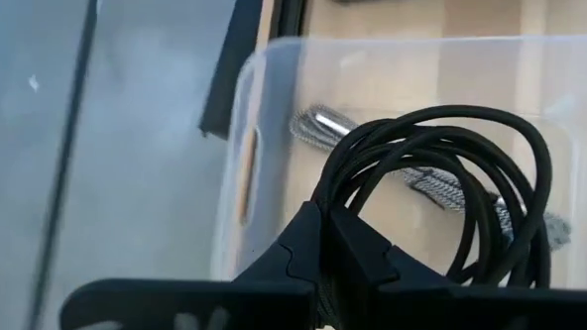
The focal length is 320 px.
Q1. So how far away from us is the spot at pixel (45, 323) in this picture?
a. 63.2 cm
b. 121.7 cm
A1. b

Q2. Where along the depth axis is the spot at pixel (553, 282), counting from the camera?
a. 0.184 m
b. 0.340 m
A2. a

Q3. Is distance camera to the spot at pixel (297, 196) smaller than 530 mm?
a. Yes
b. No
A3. a

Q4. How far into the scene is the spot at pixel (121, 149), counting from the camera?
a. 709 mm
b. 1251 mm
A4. b

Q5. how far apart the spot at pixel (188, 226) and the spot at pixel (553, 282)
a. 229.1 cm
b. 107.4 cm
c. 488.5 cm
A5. b

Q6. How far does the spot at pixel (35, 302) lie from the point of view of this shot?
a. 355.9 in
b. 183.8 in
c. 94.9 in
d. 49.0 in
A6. d

